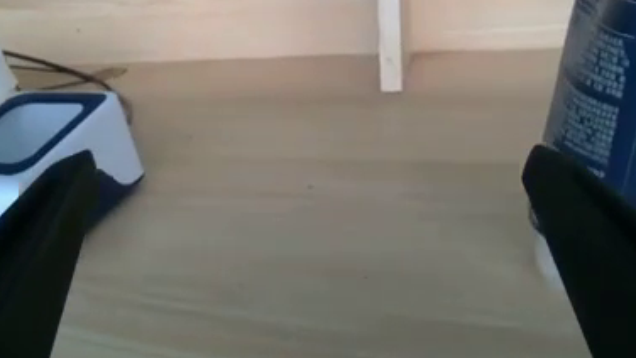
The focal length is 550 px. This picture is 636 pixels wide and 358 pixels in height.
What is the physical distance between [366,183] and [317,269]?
0.275 ft

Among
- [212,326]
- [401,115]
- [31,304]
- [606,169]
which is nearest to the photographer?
[31,304]

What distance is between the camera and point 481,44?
506 mm

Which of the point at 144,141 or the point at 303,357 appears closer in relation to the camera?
the point at 303,357

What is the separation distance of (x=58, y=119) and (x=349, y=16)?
11.76 inches

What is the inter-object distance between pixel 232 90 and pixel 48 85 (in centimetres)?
24.3

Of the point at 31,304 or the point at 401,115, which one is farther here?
the point at 401,115

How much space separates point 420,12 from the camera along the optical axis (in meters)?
0.504

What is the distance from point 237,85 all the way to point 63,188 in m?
0.432

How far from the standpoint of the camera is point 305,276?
0.276m

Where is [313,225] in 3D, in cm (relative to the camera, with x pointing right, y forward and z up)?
(-0.3, 31.2, -2.7)

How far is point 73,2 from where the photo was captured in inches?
23.92

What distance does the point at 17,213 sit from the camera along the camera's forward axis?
90 mm

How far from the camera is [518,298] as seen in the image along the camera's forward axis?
0.819 feet

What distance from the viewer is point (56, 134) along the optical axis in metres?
0.309

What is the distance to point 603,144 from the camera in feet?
0.661

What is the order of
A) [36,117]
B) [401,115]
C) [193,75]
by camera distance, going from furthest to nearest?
[193,75], [401,115], [36,117]

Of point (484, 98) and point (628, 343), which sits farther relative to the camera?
point (484, 98)

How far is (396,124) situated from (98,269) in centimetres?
22.8

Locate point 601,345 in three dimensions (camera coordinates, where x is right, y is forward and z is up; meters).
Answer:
(0.047, 0.096, -0.028)

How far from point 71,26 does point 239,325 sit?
518 mm

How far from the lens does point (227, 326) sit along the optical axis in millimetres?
251

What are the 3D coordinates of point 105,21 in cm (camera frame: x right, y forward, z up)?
(-24.3, 61.0, 18.0)
